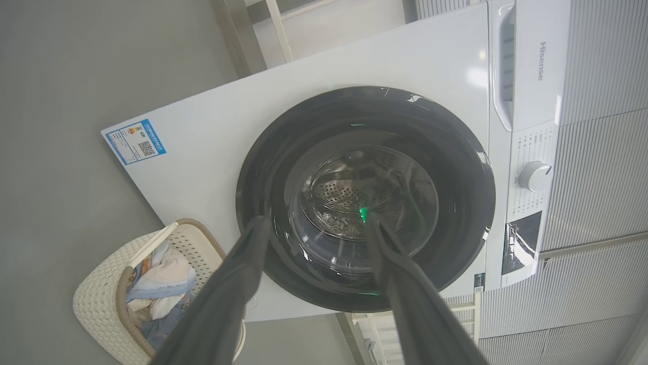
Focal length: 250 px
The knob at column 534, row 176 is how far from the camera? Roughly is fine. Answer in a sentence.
I'd say 44cm.
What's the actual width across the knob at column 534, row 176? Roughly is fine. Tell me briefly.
Roughly 5cm.
